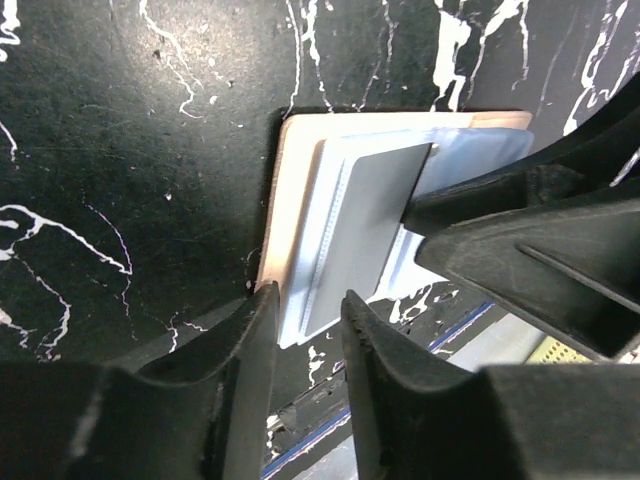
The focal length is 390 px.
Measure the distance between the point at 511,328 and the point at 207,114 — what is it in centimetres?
51.6

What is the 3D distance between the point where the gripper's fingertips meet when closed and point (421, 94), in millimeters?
87

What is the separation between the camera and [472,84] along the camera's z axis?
0.165 m

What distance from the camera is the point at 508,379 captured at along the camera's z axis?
0.108 ft

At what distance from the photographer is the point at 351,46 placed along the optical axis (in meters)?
0.118

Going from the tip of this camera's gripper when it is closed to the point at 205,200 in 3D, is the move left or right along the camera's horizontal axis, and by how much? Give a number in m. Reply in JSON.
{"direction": "left", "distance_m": 0.030}

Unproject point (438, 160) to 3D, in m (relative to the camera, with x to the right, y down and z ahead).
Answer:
(0.054, -0.036, 0.170)

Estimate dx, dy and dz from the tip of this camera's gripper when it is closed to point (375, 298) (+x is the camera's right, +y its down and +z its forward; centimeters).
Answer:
(3.5, 1.1, 5.8)

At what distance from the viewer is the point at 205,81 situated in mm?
98

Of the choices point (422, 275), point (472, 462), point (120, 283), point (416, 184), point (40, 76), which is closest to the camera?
point (472, 462)

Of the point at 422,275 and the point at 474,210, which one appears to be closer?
the point at 474,210

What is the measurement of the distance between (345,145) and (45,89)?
0.082 meters

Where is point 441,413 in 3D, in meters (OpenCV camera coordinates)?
(0.013, 0.017, 0.039)

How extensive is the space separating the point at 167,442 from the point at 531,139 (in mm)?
228

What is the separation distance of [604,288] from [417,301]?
0.134 metres

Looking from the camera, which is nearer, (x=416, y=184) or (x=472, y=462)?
(x=472, y=462)

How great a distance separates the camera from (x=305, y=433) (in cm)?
28.4

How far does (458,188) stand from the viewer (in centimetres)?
17.4

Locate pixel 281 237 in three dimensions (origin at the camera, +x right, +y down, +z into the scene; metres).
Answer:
(-0.011, -0.002, 0.138)

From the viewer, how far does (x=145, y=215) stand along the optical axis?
0.108 m

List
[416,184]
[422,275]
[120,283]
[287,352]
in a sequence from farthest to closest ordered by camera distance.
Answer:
[422,275], [287,352], [416,184], [120,283]

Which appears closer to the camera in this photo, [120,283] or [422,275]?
[120,283]

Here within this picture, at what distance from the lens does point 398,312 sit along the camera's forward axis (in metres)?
0.255

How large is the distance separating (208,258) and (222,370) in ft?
0.221

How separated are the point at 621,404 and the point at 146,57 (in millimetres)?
100

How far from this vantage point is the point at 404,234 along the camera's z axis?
7.35 inches

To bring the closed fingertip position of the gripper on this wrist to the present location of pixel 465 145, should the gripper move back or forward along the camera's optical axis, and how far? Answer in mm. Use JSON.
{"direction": "forward", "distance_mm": 26}
